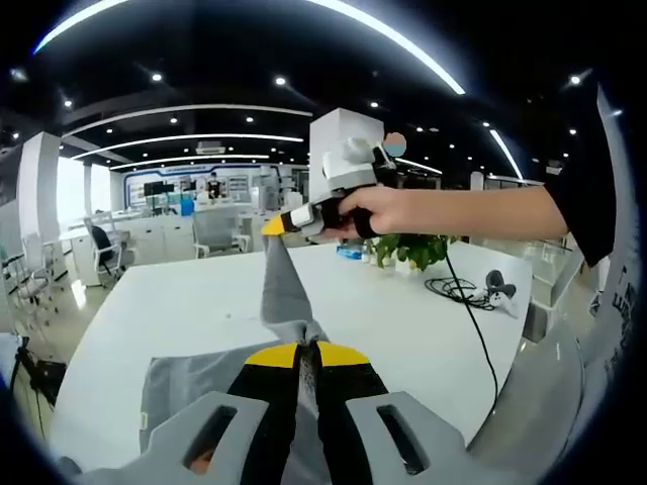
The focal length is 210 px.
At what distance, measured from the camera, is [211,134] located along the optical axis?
4312 mm

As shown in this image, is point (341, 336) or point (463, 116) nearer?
point (341, 336)

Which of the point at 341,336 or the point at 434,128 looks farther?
the point at 434,128

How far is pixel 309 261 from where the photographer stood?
1.048 meters

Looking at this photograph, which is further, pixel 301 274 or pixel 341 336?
pixel 301 274

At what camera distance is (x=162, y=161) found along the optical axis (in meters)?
4.549

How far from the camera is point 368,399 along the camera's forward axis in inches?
2.30

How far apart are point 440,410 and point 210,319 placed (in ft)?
1.910

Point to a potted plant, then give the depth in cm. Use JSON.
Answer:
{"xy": [409, 249], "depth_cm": 78.2}

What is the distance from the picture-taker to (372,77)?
7.830ft

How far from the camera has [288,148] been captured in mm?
5591

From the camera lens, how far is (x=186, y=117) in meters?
3.264

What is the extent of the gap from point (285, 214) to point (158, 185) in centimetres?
605.7

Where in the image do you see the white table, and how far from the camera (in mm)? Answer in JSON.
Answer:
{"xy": [182, 303], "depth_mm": 575}

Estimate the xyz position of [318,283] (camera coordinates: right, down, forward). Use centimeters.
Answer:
(1.1, 13.7, 79.4)

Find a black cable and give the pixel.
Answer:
(463, 297)

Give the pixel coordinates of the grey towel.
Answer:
(286, 293)

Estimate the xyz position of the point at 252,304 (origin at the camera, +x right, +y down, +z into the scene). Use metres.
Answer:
(-0.195, 0.177, 0.622)

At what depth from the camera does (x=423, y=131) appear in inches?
154.25

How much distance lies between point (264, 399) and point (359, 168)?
272 mm

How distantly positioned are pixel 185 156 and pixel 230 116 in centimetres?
214.7
